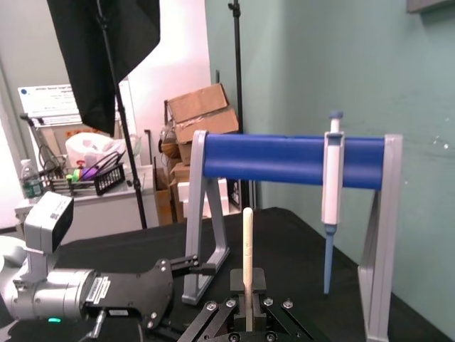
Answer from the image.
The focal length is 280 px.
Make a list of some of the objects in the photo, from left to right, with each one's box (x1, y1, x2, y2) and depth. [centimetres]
white cabinet: [16, 166, 159, 244], 119.5 cm
clear plastic bottle: [21, 160, 43, 203], 116.1 cm
black softbox: [48, 0, 160, 135], 107.2 cm
white plastic bag: [65, 133, 125, 167], 133.1 cm
black plastic basket: [93, 163, 125, 196], 121.3 cm
cardboard box: [154, 168, 173, 226], 216.6 cm
cardboard box: [167, 83, 228, 123], 174.5 cm
cardboard box: [170, 180, 185, 223], 189.6 cm
cardboard box: [171, 162, 190, 183], 179.4 cm
cardboard box: [175, 106, 238, 143], 175.9 cm
cardboard box: [178, 142, 192, 165], 179.8 cm
cardboard box: [178, 178, 228, 202], 173.4 cm
cardboard box: [183, 197, 230, 217], 177.5 cm

